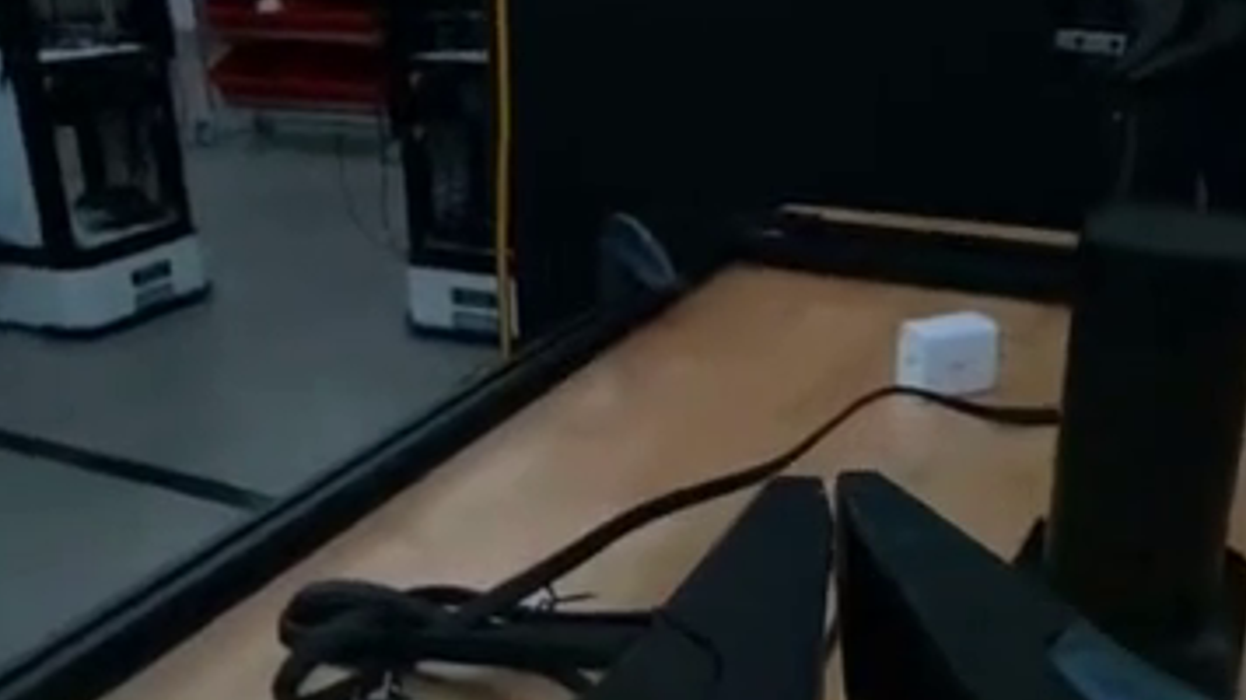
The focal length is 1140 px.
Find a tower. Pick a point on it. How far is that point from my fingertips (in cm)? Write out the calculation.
Where the fingertips would meet: at (820, 520), depth: about 11.0 cm
Tower: at (1146, 432), depth: about 35.6 cm
Forward = object depth - fingertip depth = 35.6 - 11.0 = 24.6 cm
Right of the fingertips: about 12.5 cm
Down from the fingertips: about 1.6 cm
Straight-line distance = sqrt(forward^2 + right^2 + down^2) = sqrt(24.6^2 + 12.5^2 + 1.6^2) = 27.6 cm
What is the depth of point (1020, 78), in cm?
125.3
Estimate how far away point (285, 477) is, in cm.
235.7
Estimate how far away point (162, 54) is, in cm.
319.5
